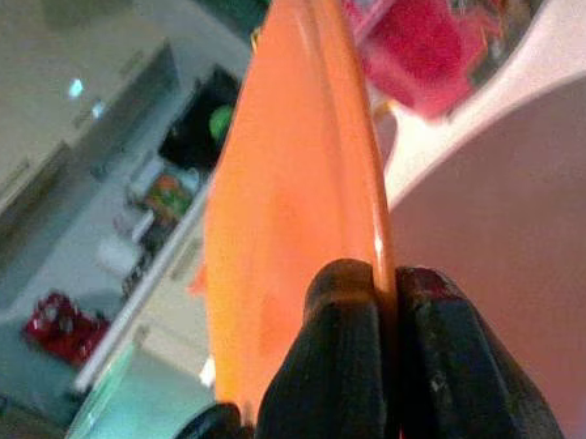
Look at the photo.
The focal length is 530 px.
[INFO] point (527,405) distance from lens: 60mm
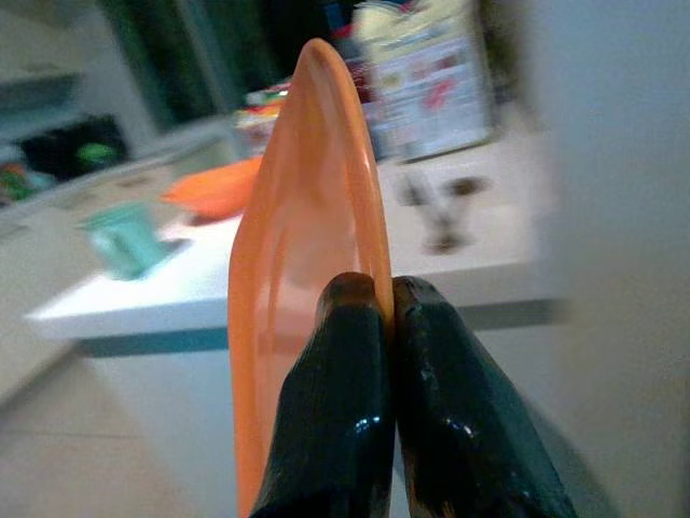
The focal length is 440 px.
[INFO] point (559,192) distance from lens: 285mm
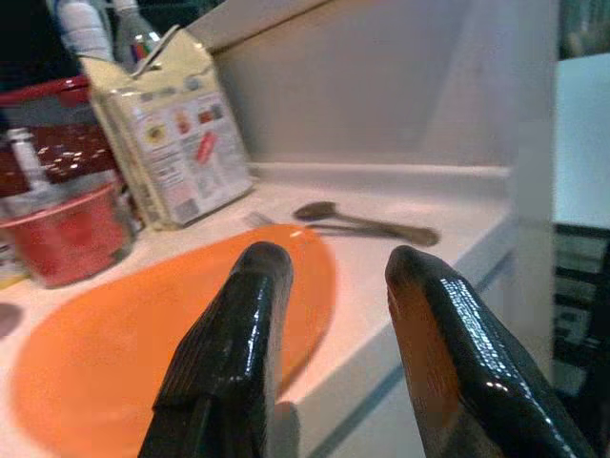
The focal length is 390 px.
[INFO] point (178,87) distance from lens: 471mm
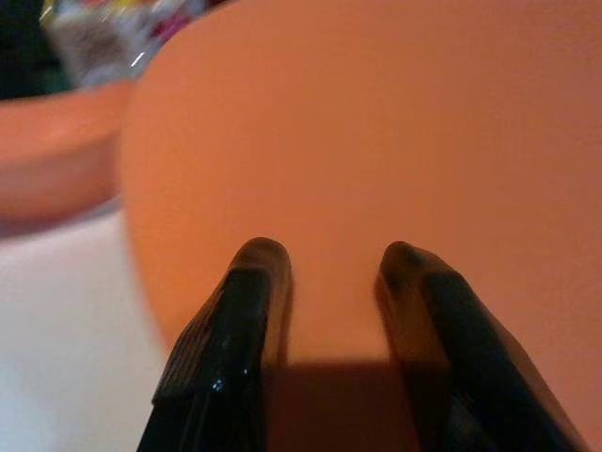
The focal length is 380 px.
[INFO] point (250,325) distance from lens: 65mm
